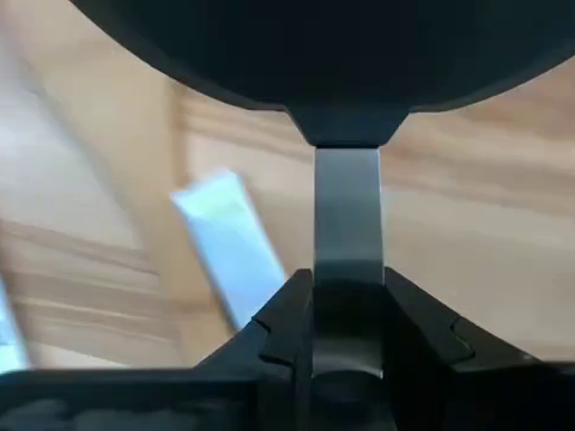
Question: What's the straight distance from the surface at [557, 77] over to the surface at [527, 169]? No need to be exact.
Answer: Roughly 34 millimetres in a straight line.

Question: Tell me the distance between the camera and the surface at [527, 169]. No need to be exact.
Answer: Roughly 138 millimetres from the viewpoint.

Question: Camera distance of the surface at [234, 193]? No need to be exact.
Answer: Roughly 158 millimetres from the viewpoint.

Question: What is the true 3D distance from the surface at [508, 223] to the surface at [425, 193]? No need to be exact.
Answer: That's roughly 33 millimetres.

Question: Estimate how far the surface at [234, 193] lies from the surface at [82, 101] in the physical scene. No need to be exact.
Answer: They're about 77 millimetres apart.

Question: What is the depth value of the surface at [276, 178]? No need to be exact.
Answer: About 157 millimetres.

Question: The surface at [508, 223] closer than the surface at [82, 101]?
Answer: yep

